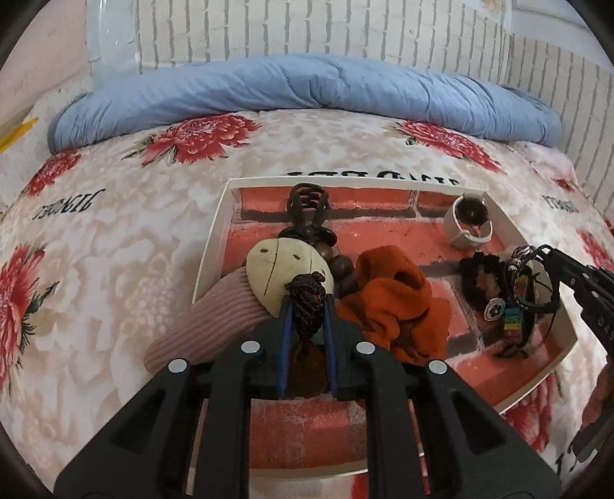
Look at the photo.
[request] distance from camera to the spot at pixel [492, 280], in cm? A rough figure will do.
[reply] That's 16 centimeters.
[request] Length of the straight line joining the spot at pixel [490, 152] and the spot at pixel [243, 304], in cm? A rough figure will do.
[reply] Looks like 72 centimeters.
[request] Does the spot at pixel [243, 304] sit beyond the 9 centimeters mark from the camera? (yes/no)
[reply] yes
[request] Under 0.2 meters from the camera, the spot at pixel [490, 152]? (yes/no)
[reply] no
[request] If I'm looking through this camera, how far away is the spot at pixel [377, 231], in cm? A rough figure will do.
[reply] 23 centimeters.
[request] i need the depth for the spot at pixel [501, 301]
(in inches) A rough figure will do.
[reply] The depth is 6 inches.
